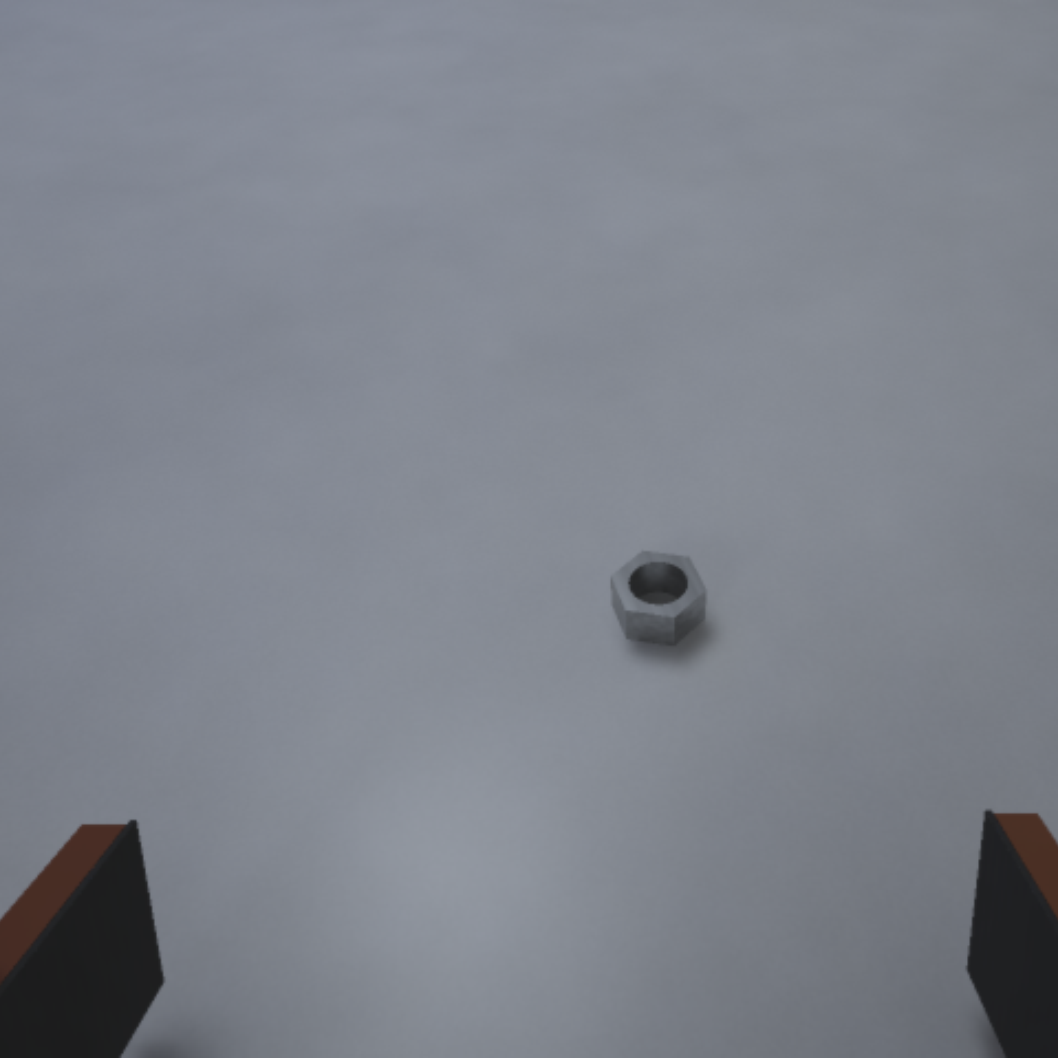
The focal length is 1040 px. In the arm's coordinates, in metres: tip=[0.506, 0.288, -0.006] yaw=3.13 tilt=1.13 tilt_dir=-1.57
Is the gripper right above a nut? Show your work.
Nut: at (657, 580)
Going straight down, the gripper lands at: (574, 961)
Offset right in the picture ≈ 0.011 m
Offset up in the picture ≈ 0.059 m
Picture right, in the arm's axes = (cos(yaw), sin(yaw)) = (cos(3.13), sin(3.13)) = (-1.000, 0.012)
Picture up, in the arm's axes = (-sin(yaw), cos(yaw)) = (-0.012, -1.000)
Move = offset right * picture right + offset up * picture up = 0.011 * (-1.000, 0.012) + 0.059 * (-0.012, -1.000) = (-0.012, -0.059) m
Goal = tip + move = (0.506, 0.288) + (-0.012, -0.059) = (0.494, 0.229) m
Length of the move = sqrt((-0.012)^2 + (-0.059)^2) = 0.060 m
Lined up (within 0.02 m)? 0.060 >= 0.02, so no
